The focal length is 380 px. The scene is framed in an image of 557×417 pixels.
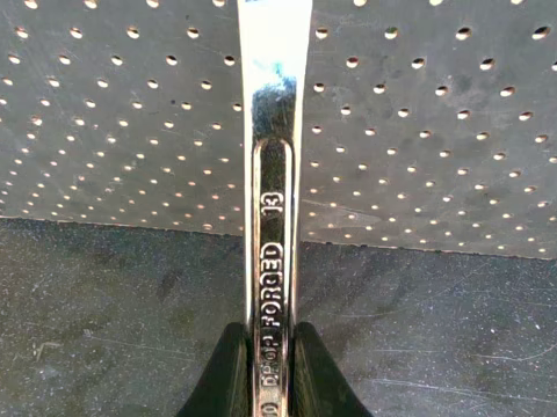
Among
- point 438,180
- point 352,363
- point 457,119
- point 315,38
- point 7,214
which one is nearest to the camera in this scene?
point 315,38

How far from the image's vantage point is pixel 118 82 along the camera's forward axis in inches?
7.02

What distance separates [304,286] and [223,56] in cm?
17.2

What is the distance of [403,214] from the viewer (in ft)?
0.807

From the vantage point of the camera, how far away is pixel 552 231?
0.242m

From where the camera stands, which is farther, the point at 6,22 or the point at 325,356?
the point at 6,22

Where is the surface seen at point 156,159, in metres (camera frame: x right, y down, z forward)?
(-0.075, -0.030, 0.225)

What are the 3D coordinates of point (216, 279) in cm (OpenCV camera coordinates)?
(-4.7, 5.3, 27.9)

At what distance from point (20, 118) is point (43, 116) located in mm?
16

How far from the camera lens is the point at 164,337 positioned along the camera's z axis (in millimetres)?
260

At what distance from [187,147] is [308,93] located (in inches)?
3.11

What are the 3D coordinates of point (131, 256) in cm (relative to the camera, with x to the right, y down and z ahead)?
(-11.6, 3.8, 29.1)

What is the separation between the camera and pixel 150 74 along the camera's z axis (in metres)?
0.173

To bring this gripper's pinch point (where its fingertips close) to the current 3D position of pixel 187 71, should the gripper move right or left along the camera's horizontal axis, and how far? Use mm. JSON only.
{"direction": "left", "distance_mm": 37}

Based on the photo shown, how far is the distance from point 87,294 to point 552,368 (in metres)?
0.320

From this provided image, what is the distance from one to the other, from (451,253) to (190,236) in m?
0.197

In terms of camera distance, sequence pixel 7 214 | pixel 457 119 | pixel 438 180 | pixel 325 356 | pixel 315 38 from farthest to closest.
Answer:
pixel 7 214, pixel 438 180, pixel 457 119, pixel 315 38, pixel 325 356

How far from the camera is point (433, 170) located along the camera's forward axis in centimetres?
20.8

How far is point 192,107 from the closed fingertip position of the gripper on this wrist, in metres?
0.132

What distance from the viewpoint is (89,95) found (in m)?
0.187

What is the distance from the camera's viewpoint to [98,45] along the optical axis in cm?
16.2

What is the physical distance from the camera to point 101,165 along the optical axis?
0.237m

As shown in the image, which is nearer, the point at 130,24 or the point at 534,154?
the point at 130,24

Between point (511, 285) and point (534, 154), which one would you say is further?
point (511, 285)

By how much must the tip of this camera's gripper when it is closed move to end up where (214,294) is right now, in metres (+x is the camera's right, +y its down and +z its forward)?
(-0.043, 0.027, 0.177)

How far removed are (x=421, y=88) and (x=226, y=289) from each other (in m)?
0.185

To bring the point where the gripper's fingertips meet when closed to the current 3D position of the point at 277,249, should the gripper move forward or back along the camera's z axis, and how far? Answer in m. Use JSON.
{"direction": "back", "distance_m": 0.017}
